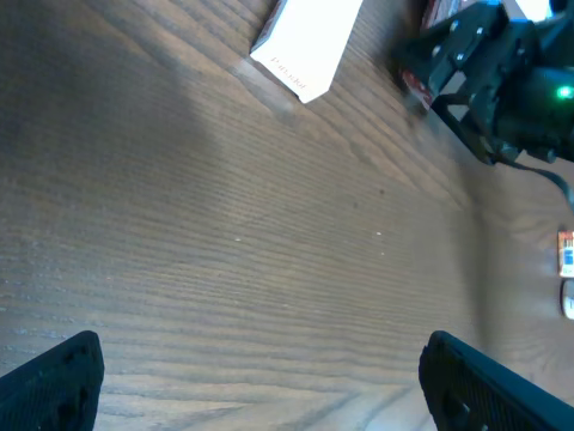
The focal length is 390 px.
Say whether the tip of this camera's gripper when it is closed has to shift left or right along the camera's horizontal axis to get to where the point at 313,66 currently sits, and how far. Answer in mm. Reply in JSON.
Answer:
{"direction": "right", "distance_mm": 25}

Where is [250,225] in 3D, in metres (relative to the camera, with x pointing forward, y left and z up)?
(0.241, 0.023, -0.006)

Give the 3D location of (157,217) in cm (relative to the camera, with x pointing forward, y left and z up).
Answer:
(19.9, 6.8, -0.1)

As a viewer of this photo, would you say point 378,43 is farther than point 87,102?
Yes

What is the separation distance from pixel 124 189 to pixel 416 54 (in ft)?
0.824

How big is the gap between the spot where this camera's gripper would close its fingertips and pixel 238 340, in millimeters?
144

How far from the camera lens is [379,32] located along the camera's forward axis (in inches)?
13.63

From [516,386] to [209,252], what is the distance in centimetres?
17.3

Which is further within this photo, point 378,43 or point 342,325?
point 378,43

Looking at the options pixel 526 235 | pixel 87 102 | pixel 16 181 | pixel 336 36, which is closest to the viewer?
pixel 16 181

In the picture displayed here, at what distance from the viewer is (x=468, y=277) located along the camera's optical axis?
0.447 m

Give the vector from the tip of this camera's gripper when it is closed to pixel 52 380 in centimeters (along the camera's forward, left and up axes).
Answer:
(-2.2, 3.9, 0.1)

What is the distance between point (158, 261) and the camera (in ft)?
0.651

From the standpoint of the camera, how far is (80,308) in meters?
0.172

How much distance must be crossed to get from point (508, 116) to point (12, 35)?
30.4cm

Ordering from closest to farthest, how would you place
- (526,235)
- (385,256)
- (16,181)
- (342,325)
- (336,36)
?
(16,181) < (336,36) < (342,325) < (385,256) < (526,235)

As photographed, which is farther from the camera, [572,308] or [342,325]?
[572,308]

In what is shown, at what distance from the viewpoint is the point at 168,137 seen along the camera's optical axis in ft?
0.672

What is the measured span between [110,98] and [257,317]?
151mm

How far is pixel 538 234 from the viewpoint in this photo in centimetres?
62.2

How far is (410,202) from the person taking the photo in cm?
37.0

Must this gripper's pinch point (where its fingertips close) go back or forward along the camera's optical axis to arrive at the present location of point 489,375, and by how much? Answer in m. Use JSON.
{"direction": "back", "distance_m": 0.021}

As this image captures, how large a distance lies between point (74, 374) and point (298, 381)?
0.205m

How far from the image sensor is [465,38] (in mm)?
282

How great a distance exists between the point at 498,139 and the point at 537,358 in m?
0.448

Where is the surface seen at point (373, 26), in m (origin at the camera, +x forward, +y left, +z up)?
(0.341, -0.074, 0.163)

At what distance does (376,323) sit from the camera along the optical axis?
32.6 cm
